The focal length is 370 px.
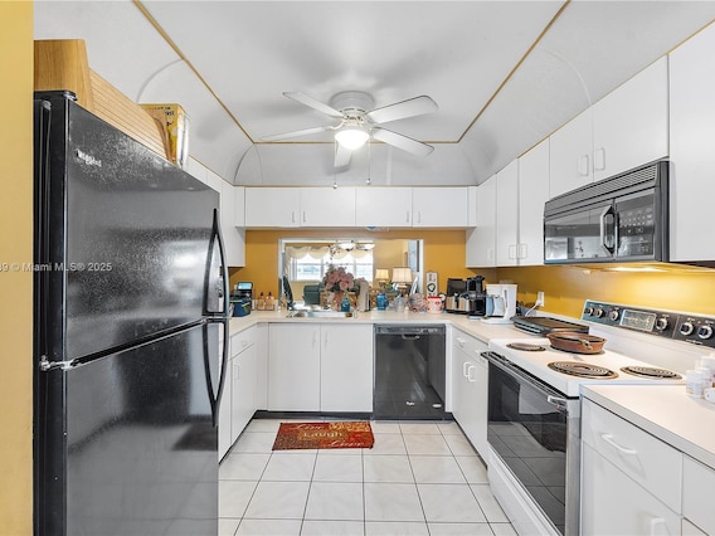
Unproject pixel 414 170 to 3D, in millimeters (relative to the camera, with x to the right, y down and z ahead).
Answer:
(537, -916, 3451)

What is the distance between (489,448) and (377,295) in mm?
1928

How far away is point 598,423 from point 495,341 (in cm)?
86

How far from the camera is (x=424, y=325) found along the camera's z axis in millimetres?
3086

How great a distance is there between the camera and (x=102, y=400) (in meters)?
0.83

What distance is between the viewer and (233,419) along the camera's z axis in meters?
2.49

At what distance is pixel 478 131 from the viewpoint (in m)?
2.90

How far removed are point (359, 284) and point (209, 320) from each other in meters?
2.29

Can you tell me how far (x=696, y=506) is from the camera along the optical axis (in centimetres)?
88

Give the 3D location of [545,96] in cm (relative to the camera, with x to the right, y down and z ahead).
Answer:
(107, -98, 211)

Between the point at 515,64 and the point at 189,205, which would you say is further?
the point at 515,64

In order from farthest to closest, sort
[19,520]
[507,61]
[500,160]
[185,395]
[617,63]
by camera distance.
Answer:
[500,160], [507,61], [617,63], [185,395], [19,520]

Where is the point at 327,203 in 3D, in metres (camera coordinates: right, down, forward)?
(-0.28, -0.61, 3.45)

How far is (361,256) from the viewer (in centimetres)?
384

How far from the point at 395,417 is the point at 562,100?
258 centimetres

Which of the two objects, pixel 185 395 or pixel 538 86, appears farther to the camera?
pixel 538 86

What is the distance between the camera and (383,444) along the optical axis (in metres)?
2.70

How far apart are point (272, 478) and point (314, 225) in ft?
6.96

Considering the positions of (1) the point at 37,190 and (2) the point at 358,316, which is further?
(2) the point at 358,316

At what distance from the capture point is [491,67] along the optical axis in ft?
6.81

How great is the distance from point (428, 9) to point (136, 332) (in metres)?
1.73

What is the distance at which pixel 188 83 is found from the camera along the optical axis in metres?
2.14

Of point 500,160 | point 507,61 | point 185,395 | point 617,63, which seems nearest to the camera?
point 185,395
